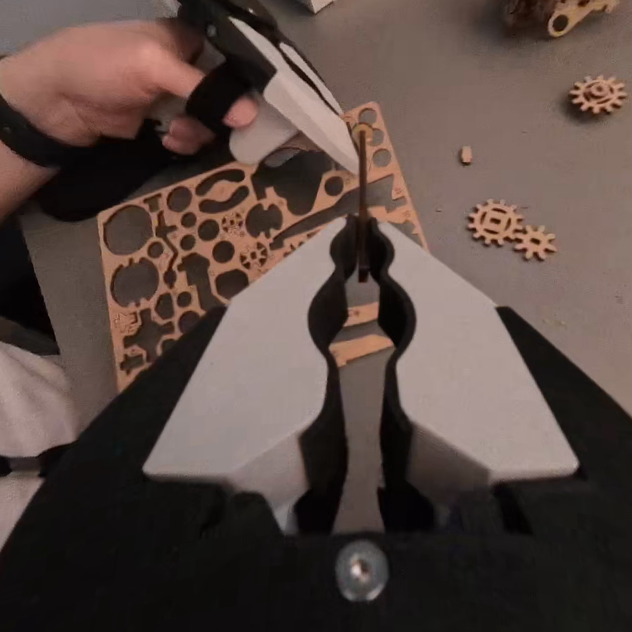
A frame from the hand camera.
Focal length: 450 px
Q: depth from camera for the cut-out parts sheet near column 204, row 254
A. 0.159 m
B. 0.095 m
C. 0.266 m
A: C.
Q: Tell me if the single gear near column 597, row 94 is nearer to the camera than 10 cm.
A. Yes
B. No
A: B.
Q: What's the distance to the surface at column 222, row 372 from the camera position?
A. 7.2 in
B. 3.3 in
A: B.
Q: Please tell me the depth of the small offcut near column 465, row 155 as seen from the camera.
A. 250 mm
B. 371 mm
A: A.
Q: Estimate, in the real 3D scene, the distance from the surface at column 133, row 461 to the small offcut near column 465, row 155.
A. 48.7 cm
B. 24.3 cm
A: B.
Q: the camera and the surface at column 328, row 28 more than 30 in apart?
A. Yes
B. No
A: B.
